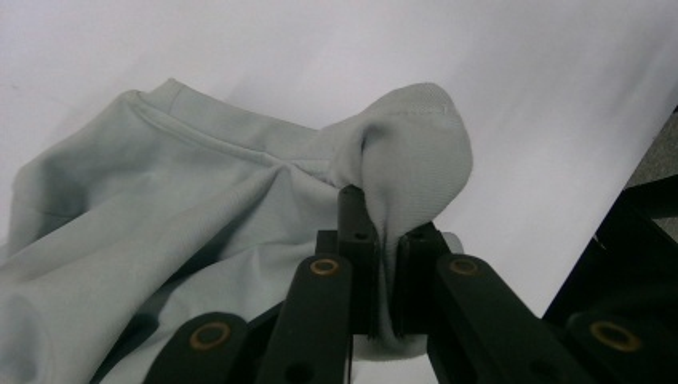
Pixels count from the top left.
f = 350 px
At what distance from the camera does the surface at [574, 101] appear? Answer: Roughly 26.0 cm.
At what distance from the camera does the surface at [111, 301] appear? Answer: Roughly 19.1 cm.
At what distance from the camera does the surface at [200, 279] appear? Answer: Roughly 21.2 cm.
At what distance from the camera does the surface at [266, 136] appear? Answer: Roughly 22.3 cm.
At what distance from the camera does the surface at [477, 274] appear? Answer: Roughly 7.1 cm.
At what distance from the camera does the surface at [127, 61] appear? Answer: Roughly 24.1 cm.
